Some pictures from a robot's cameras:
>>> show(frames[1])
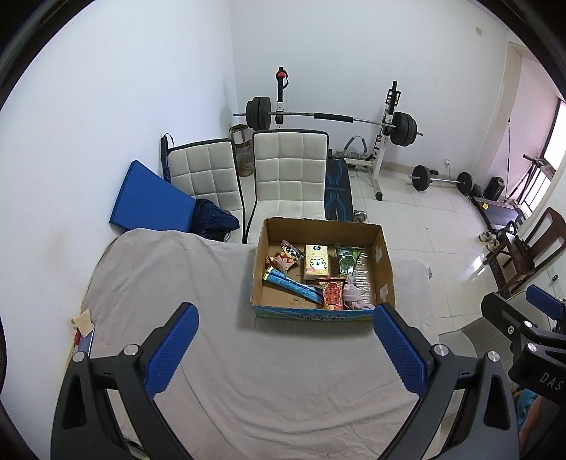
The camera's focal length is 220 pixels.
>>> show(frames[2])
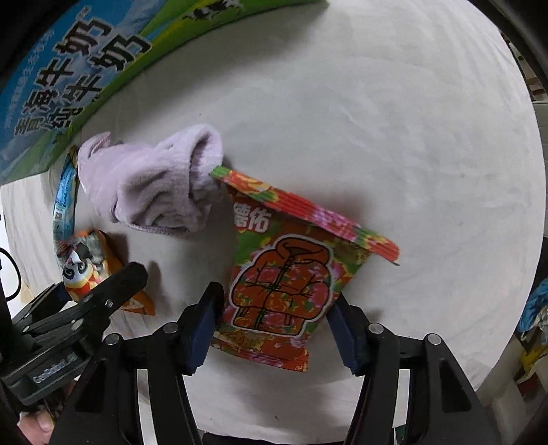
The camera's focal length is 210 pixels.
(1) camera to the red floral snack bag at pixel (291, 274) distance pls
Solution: 8.9 cm.
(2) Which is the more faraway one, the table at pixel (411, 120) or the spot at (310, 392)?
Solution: The spot at (310, 392).
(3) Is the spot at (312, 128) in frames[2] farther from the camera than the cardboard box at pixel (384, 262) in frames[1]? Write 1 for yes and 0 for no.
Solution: 0
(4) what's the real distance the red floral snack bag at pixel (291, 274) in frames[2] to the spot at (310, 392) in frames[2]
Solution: 13.5 cm.
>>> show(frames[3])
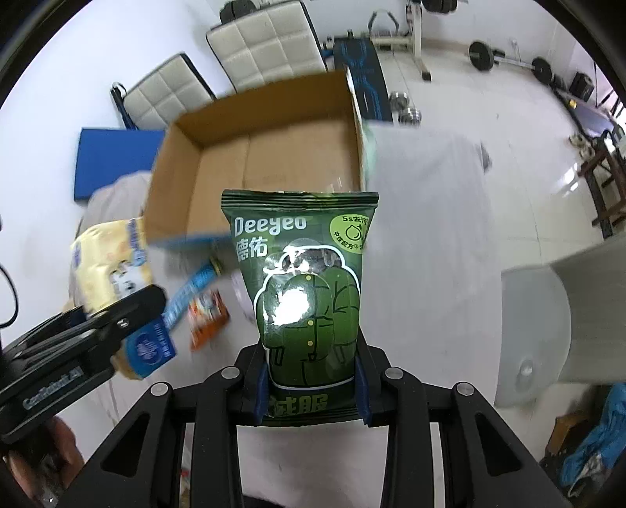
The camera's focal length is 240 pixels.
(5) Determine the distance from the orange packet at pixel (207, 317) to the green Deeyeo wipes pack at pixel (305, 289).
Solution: 30.6 cm.
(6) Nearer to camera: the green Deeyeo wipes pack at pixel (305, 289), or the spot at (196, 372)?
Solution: The green Deeyeo wipes pack at pixel (305, 289).
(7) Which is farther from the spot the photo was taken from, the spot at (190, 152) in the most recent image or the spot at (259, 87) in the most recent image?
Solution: The spot at (190, 152) in the most recent image.
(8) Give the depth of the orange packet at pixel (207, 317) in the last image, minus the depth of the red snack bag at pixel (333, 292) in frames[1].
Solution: -21.0 cm.
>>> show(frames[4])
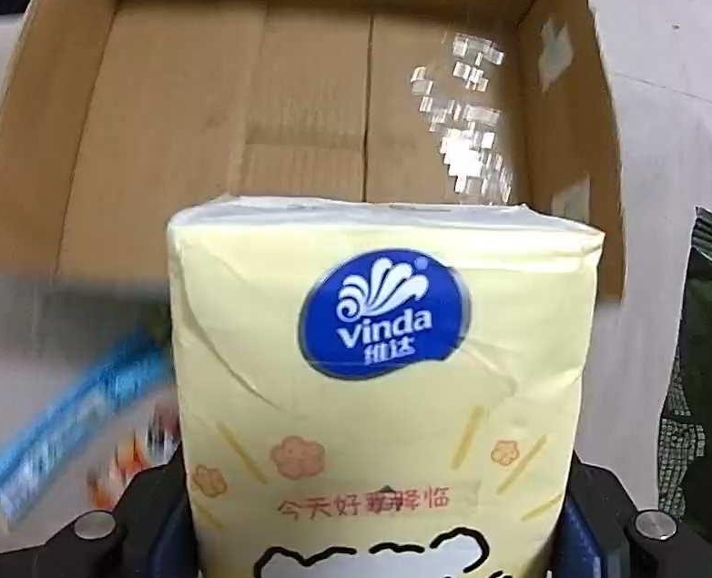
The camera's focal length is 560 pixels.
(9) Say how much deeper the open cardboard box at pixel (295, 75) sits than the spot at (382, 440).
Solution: 37.8 cm.
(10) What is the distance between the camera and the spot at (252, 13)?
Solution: 45.8 cm.
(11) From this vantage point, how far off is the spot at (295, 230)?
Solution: 7.3 cm.
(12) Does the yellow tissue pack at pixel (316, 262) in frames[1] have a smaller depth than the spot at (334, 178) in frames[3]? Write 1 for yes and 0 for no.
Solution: 0
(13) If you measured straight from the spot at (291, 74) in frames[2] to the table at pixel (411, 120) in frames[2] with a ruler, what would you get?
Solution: 6.9 cm.
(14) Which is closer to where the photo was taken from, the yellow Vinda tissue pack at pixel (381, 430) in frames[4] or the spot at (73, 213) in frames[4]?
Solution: The yellow Vinda tissue pack at pixel (381, 430) in frames[4].
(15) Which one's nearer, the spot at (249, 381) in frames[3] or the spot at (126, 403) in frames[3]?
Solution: The spot at (249, 381) in frames[3].
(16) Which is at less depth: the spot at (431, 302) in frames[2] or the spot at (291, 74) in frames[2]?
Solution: The spot at (291, 74) in frames[2].
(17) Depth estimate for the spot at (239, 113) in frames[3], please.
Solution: 36.9 cm.
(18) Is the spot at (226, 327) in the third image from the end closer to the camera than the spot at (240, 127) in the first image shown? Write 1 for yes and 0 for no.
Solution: 1
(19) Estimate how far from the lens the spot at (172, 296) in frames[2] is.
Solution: 13.3 cm.
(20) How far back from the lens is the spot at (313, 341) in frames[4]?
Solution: 7.4 cm.
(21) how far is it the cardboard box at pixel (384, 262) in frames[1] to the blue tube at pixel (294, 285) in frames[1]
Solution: 25.9 cm.
